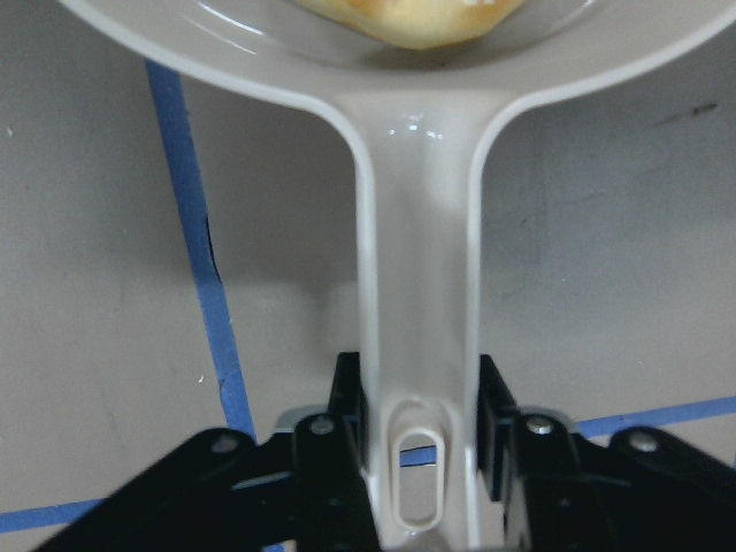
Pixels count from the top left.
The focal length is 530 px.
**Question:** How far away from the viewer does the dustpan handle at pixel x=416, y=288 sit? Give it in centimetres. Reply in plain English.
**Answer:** About 14.5 cm from the camera.

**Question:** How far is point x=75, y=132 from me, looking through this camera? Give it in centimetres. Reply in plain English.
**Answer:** Estimated at 18.6 cm.

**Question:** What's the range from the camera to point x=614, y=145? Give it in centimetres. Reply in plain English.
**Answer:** It's roughly 20.9 cm from the lens.

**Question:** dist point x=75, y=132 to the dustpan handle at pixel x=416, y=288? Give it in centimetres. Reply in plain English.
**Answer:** 13.4 cm or so.

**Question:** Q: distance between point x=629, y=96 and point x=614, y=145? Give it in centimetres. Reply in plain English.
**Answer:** They're about 1.9 cm apart.

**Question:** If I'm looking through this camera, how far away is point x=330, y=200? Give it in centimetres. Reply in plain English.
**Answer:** The camera is 20.1 cm from point x=330, y=200.

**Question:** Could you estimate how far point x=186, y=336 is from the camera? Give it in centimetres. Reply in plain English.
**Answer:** Its depth is about 20.8 cm.

